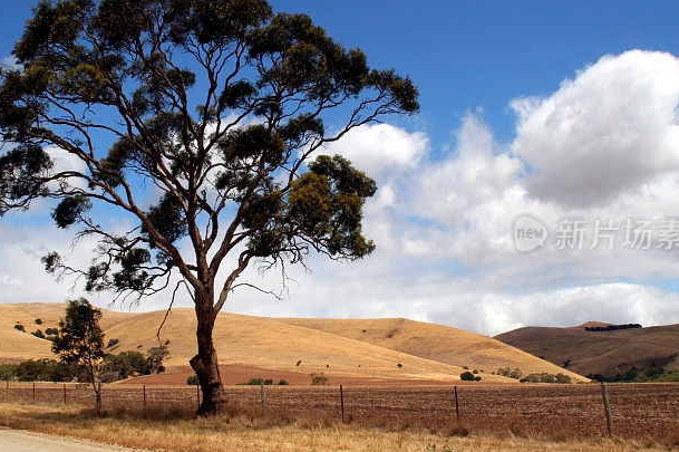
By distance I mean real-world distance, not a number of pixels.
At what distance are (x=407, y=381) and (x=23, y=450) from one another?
162 feet

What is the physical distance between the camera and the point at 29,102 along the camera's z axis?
20830mm

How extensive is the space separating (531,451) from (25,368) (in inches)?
2854

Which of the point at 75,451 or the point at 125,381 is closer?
the point at 75,451

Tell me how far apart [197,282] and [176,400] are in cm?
1777

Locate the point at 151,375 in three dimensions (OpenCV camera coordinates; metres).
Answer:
(-23.29, 18.44, 71.16)

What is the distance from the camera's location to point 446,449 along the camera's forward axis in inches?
546

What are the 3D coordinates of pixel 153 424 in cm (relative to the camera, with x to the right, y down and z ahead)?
(-607, 646, 1876)

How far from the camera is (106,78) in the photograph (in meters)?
21.2

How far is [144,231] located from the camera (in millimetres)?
24041

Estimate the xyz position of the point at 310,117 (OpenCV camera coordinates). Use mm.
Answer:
(-1221, -4482, 24313)

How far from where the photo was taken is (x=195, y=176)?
2250 centimetres

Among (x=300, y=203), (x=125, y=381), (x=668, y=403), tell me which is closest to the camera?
(x=300, y=203)

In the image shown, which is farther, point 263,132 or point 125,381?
point 125,381

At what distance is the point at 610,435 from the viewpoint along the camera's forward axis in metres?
15.7

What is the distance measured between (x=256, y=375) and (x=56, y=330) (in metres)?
39.1

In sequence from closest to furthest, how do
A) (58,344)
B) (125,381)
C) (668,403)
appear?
(668,403), (58,344), (125,381)

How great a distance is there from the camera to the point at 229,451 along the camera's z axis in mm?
13036

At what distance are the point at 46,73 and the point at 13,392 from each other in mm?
34613

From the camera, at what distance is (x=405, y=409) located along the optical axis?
2593cm

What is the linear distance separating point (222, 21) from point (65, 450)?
1543cm

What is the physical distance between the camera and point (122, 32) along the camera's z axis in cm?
2162

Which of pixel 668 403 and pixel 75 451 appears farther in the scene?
pixel 668 403
